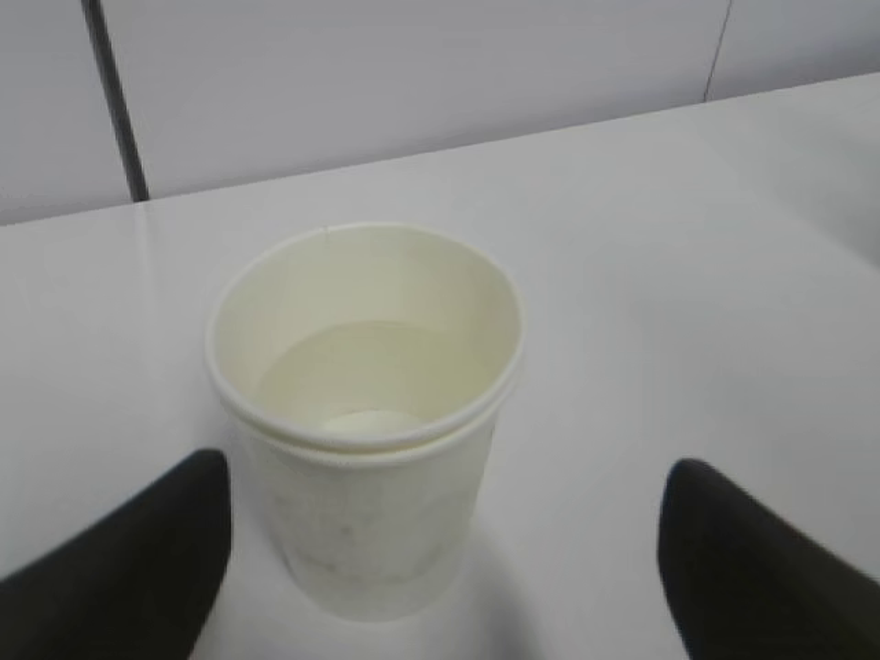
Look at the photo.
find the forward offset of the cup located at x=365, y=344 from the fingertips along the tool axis Roughly 7.9 centimetres.
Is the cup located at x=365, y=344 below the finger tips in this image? No.
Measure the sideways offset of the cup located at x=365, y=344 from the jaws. Should be 2.5 centimetres to the left.
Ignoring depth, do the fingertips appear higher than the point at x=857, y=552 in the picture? Yes.
